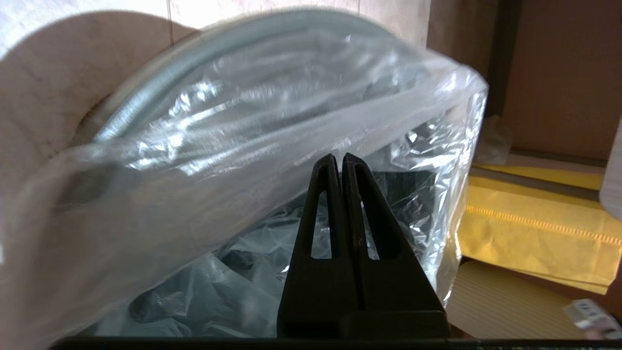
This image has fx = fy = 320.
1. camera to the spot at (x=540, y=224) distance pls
Maybe 0.537 meters.
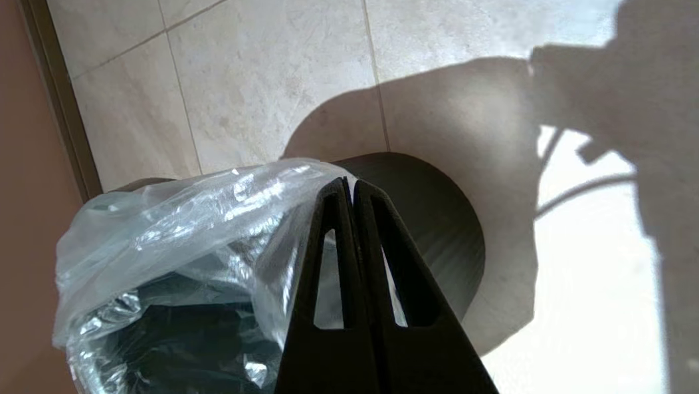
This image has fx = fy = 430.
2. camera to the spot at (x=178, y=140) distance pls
Maybe 0.638 meters.
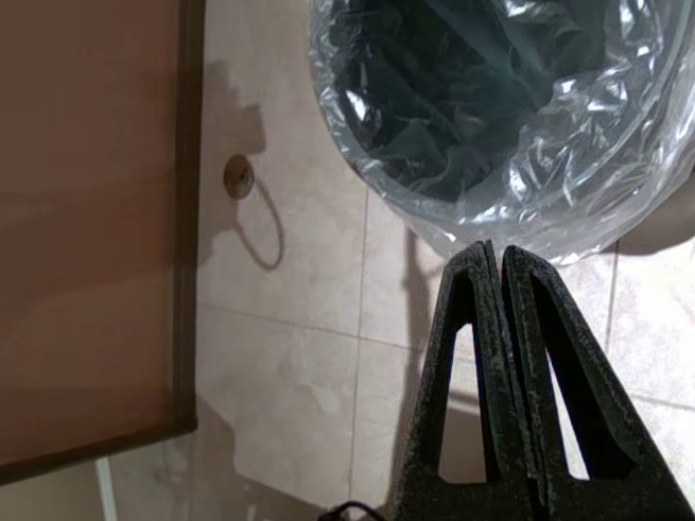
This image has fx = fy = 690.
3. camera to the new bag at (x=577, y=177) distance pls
Maybe 0.361 meters.
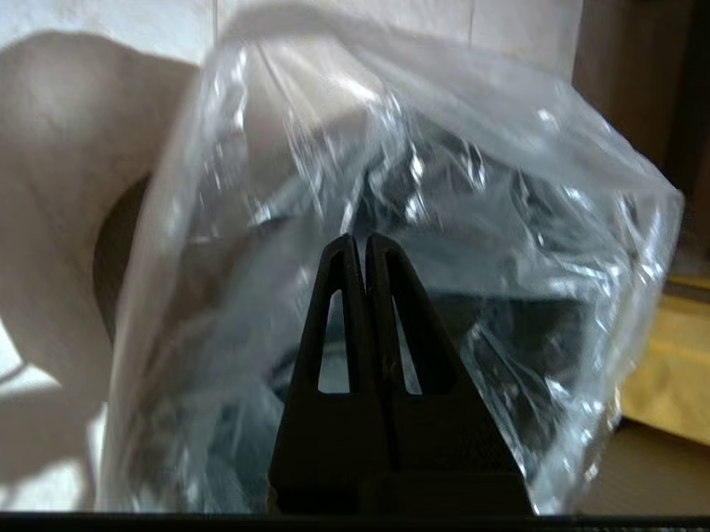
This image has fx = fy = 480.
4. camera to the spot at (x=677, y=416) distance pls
Maybe 0.621 meters.
